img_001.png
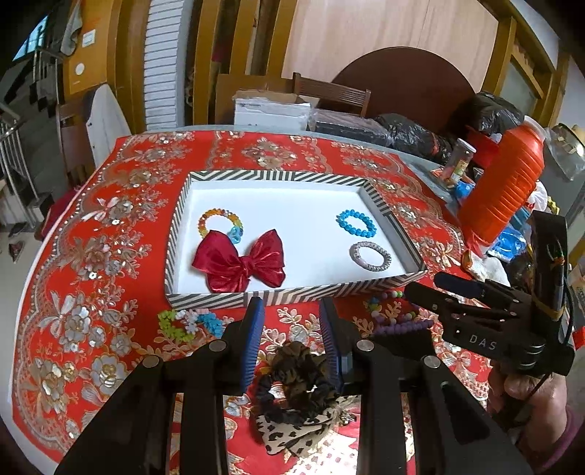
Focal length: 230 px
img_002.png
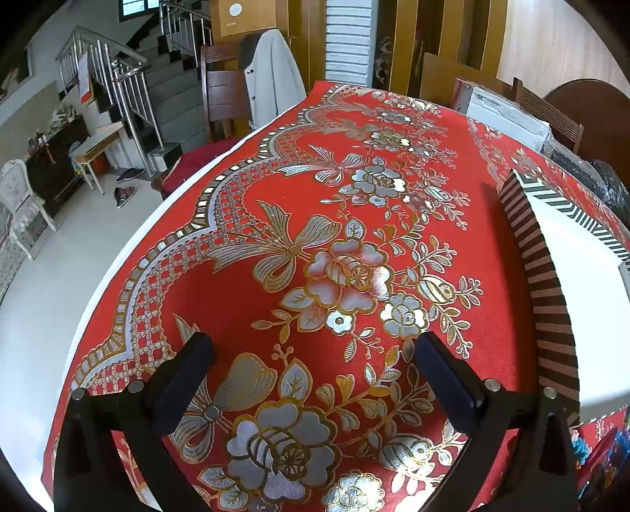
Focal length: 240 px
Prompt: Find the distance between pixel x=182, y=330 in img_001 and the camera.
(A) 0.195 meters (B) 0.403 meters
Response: A

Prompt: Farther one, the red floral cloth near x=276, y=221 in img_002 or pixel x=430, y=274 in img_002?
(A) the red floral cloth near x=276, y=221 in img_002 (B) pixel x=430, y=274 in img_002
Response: A

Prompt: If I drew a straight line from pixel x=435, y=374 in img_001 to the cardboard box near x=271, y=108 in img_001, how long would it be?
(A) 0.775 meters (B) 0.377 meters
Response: A

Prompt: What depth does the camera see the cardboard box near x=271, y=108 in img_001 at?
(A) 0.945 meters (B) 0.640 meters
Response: B

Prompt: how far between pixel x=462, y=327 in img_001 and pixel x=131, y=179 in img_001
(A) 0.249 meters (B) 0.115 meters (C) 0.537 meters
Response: C

